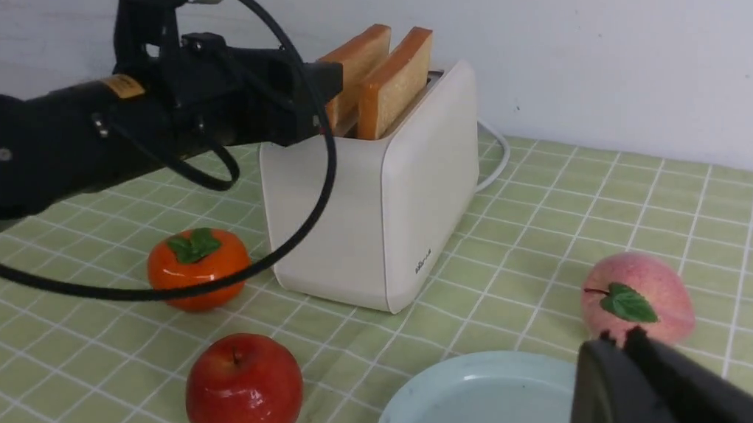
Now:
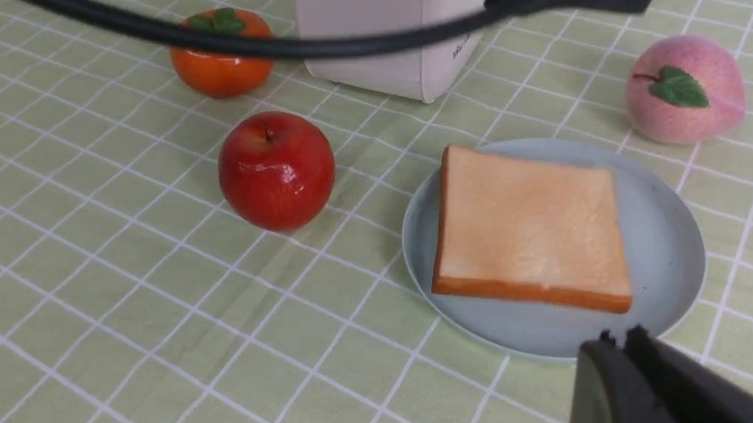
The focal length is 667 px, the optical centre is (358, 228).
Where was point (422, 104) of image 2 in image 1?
[389, 314]
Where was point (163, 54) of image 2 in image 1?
[141, 268]
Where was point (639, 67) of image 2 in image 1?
[589, 281]
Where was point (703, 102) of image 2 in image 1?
[652, 317]
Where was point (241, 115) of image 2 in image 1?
[213, 329]
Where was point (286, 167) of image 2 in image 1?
[253, 392]
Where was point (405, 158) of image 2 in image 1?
[373, 371]
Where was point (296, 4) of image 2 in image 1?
[267, 227]
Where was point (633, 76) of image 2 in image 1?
[585, 289]
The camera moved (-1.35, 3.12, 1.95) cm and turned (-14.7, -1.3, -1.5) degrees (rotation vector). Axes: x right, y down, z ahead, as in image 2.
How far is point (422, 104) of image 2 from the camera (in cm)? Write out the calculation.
Same point in image 1: (389, 314)
Lens distortion: small
Corrected for the turn = (389, 314) rotated by (14.7, 1.3, 1.5) degrees = (404, 143)
Shift in y = 143 - 104 = 39 px
Pixels from centre = 143 - 228 = -85 px
Depth = (focal length · move down - pixels from centre · move ahead) / shift = (667 · 3.12 - (-85) · 1.95) / 39 = (2081.04 - (-165.75)) / 39 = 2246.79 / 39 = 57.6 cm
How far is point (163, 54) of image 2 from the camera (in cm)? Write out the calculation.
Same point in image 1: (141, 268)
Lens distortion: small
Corrected for the turn = (141, 268) rotated by (14.7, 1.3, 1.5) degrees = (155, 90)
Shift in y = 90 - 54 = 36 px
Pixels from centre = 90 - 228 = -138 px
Depth = (focal length · move down - pixels from centre · move ahead) / shift = (667 · 3.12 - (-138) · 1.95) / 36 = (2081.04 - (-269.1)) / 36 = 2350.14 / 36 = 65.3 cm
